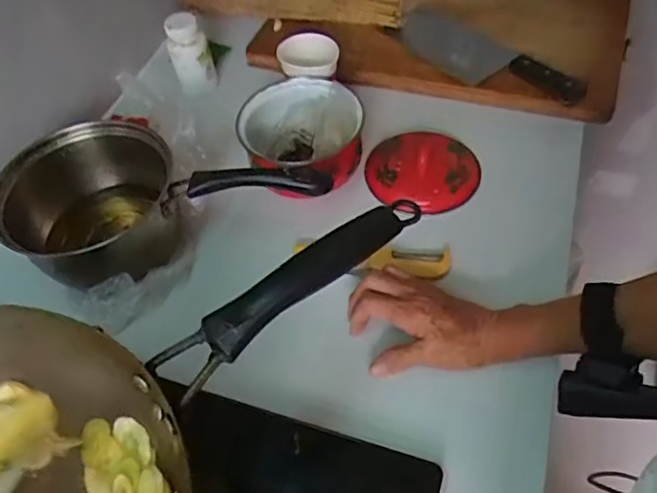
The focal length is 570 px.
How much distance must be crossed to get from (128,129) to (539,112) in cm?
48.7

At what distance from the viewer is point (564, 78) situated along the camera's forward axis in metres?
0.69

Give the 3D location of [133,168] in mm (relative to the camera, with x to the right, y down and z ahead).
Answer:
(-228, -92, 668)

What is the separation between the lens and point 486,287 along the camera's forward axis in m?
1.12

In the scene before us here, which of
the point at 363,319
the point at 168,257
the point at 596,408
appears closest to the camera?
the point at 596,408

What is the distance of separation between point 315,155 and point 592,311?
31.4cm

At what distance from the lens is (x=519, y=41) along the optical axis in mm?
906

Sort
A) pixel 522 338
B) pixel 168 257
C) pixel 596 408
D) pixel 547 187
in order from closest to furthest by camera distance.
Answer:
pixel 596 408
pixel 522 338
pixel 168 257
pixel 547 187

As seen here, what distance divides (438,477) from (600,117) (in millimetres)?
481

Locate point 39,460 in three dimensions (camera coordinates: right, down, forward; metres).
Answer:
(-0.205, 0.152, 0.406)

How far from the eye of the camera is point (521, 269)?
1.07 metres

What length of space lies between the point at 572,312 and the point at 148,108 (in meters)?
0.53

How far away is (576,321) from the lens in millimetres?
442

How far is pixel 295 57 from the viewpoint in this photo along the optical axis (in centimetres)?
71.8

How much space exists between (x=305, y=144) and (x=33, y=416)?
0.41 metres

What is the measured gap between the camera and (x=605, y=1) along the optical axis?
2.834 ft

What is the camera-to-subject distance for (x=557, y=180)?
0.87 meters

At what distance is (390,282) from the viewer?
51.8 centimetres

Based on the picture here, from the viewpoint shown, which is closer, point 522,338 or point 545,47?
point 522,338

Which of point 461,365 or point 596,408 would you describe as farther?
point 461,365

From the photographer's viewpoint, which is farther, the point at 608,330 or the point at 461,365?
the point at 461,365

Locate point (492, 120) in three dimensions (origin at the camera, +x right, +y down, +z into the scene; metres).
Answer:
(0.215, -0.164, 0.744)

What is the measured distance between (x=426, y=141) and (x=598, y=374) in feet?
1.08
